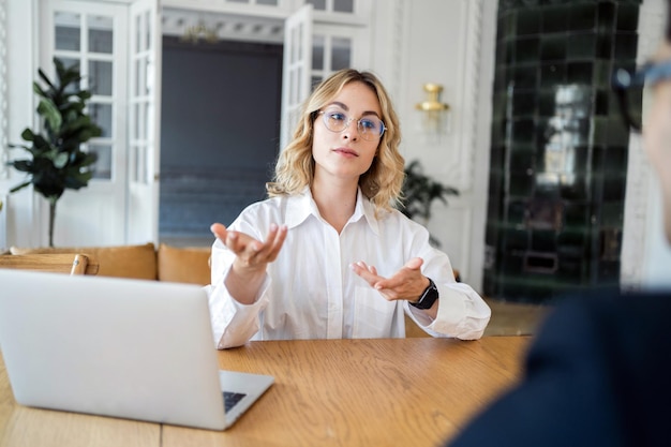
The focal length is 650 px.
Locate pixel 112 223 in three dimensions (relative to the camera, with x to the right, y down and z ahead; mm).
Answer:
(-2006, 0, 5871)

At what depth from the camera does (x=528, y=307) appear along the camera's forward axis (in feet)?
19.5

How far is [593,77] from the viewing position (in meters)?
5.54

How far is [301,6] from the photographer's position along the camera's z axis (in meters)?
5.97

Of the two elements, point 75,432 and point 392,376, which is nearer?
point 75,432

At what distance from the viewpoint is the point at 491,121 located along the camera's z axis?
633cm

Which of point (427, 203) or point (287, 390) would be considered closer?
point (287, 390)

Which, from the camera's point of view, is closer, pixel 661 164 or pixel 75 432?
pixel 661 164

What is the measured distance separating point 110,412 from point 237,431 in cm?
21

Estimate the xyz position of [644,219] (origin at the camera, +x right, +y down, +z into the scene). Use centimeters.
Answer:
(283, -4, 598)

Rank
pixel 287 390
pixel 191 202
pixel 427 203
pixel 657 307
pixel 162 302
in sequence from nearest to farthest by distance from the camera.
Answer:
pixel 657 307, pixel 162 302, pixel 287 390, pixel 427 203, pixel 191 202

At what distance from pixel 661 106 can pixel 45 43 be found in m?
5.96

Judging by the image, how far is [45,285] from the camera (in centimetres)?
98

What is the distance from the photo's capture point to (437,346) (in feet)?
5.25

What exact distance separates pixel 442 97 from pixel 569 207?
1.61m

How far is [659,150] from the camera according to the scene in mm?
471

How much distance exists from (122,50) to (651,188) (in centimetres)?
489

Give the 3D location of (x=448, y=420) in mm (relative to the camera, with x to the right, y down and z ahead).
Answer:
(191, 333, 1105)

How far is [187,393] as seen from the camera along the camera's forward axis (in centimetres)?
100

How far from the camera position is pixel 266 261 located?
1310 millimetres

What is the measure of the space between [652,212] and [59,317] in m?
5.98

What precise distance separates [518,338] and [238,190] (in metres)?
10.6

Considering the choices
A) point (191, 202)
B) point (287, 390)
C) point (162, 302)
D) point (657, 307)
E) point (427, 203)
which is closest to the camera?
point (657, 307)
